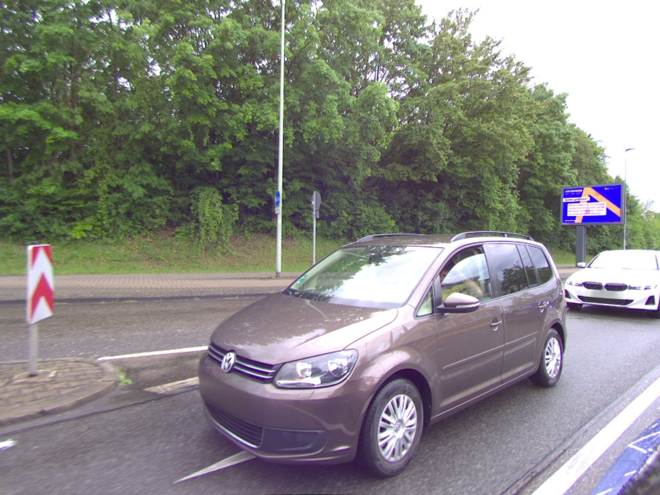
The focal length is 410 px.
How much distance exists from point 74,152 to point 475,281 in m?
17.6

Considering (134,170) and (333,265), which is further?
(134,170)

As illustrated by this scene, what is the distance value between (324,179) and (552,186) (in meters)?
20.9

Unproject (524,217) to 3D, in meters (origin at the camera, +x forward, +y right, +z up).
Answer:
(34.84, 16.17, 2.42)

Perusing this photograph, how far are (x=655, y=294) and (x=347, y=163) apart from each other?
56.3 ft

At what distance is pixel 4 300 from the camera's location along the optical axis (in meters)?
9.18

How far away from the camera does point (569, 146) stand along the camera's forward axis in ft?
111

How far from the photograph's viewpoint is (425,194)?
84.5 ft

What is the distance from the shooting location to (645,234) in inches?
2048

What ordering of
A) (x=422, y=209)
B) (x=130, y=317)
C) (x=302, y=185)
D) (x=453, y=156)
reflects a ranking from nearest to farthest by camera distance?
(x=130, y=317), (x=302, y=185), (x=453, y=156), (x=422, y=209)

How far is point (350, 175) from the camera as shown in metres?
24.1

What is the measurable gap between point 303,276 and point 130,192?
15925 mm

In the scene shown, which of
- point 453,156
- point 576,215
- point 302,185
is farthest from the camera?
point 576,215

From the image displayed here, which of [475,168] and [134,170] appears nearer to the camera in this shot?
[134,170]

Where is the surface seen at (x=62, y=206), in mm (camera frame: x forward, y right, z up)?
(16208, -10883, 1616)

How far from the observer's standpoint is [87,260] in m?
16.0

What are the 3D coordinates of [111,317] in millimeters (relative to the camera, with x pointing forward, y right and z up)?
(7765, -4231, -1300)

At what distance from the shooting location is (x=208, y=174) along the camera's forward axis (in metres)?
21.5

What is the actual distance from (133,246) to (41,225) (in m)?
3.44

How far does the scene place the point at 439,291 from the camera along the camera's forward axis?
4.18m

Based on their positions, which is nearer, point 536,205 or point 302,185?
point 302,185

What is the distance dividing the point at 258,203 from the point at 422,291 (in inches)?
781

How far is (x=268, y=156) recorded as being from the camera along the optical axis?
18.6 metres
